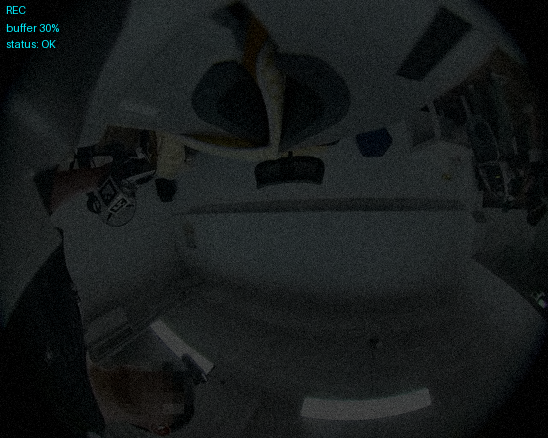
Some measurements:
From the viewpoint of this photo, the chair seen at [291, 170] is 1.8 ft away.
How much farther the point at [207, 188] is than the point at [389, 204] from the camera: 2.9 ft.
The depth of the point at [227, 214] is 6.7 ft.
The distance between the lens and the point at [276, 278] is 6.5 ft.
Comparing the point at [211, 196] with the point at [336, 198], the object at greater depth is the point at [211, 196].
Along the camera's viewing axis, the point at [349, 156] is 4.7 ft out.
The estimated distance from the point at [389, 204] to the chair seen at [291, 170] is 5.4 ft.
